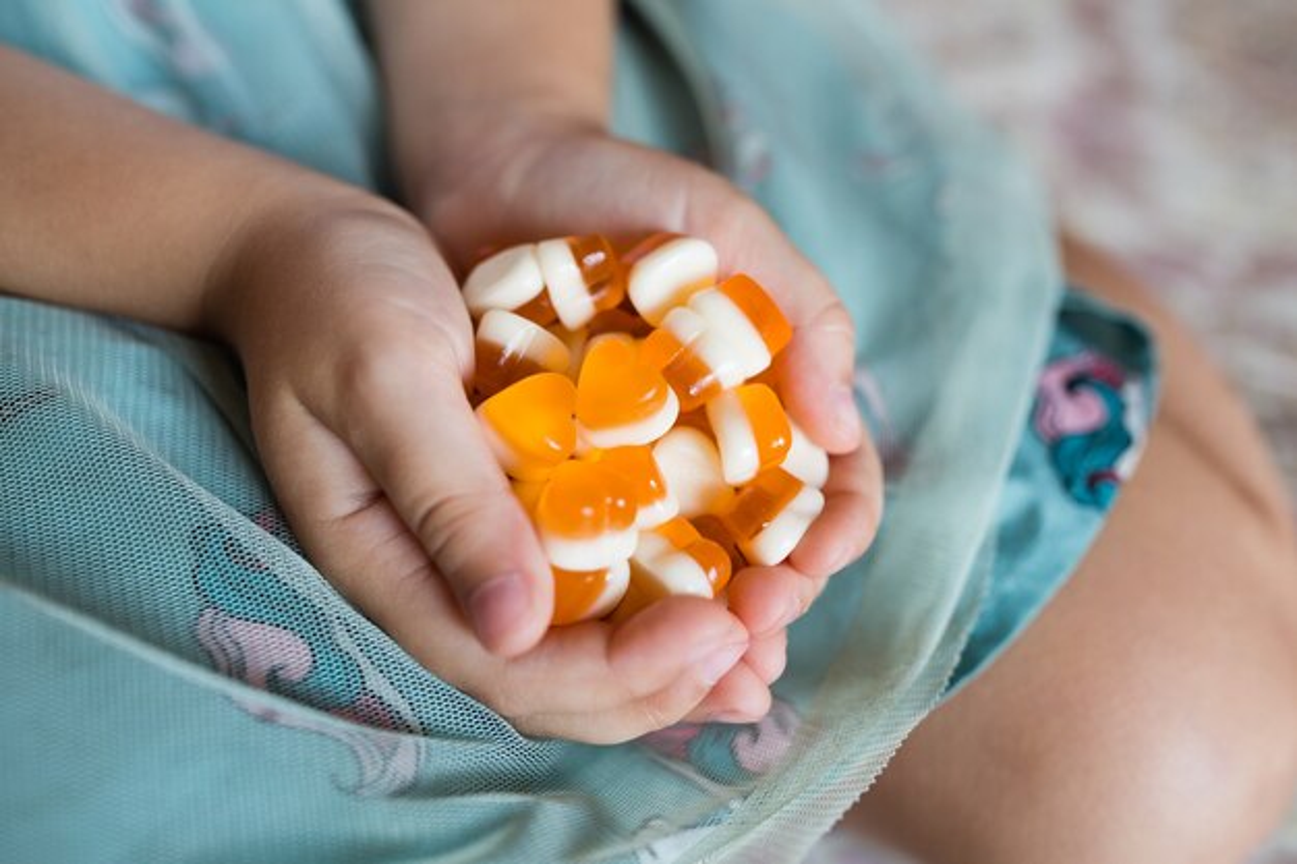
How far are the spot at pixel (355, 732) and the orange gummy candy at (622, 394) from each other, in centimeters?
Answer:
Around 7.4 cm
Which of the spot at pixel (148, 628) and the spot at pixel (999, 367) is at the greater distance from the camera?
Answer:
The spot at pixel (999, 367)
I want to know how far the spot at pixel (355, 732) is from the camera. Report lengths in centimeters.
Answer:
Around 35.7 cm
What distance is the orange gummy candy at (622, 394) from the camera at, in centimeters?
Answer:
Around 37.2 cm
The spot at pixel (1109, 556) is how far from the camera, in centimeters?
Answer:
Around 45.7 cm
